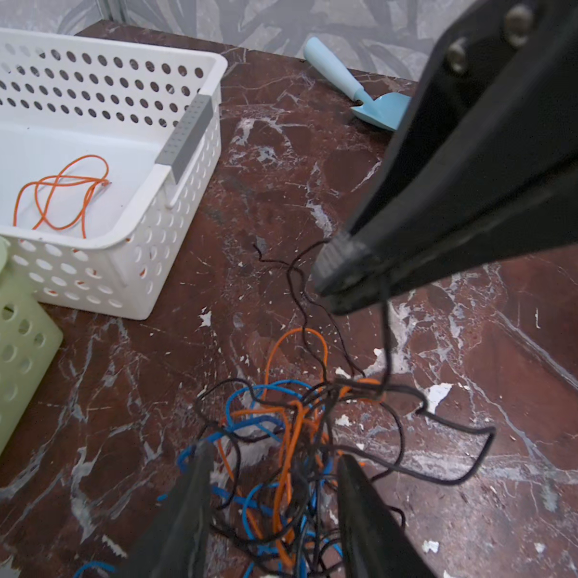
<question>If I want the fingers aimed exactly at the white basket @ (124, 241), how do I shift them without going forward?
Options: left 8 centimeters, then up 3 centimeters | right 8 centimeters, then down 3 centimeters | left 8 centimeters, then down 3 centimeters | right 8 centimeters, then up 3 centimeters</question>
<answer>left 8 centimeters, then up 3 centimeters</answer>
<question>Tell me whether the jaws would still fall short of the white basket @ (124, 241) once pushed 4 centimeters along their axis.
Options: No | Yes</question>
<answer>Yes</answer>
